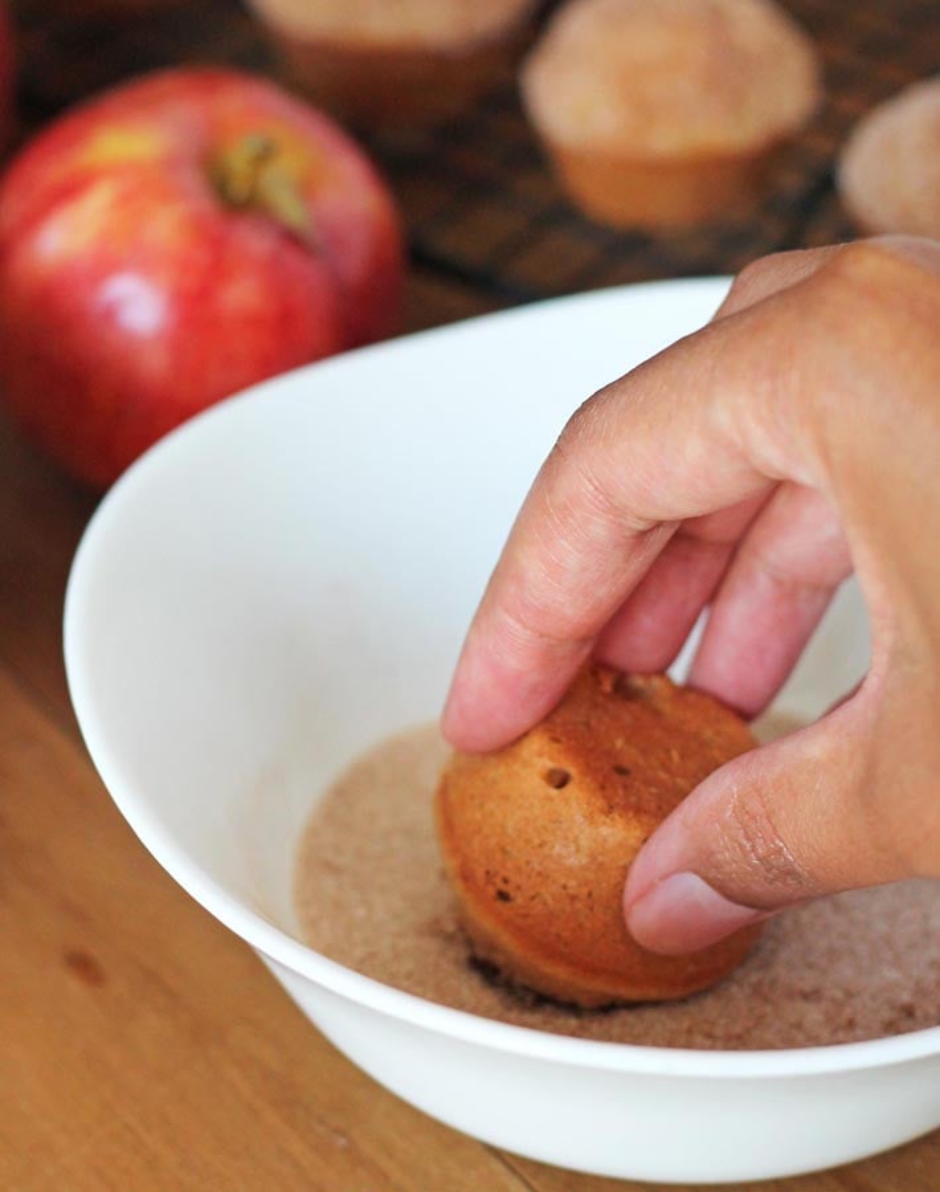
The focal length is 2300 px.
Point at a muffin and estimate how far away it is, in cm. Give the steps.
Pixel: (581, 837)
Edge pixels: (531, 988), (637, 676)
Apparent size = √((637 − 531)² + (988 − 676)²) = 330 px
Physical size ≈ 4.6 cm
Depth = focal length × physical size ÷ apparent size = 2300 × 4.6 ÷ 330 = 32.1 cm
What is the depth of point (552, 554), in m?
0.295
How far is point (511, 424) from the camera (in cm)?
39.3
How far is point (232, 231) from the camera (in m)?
0.426
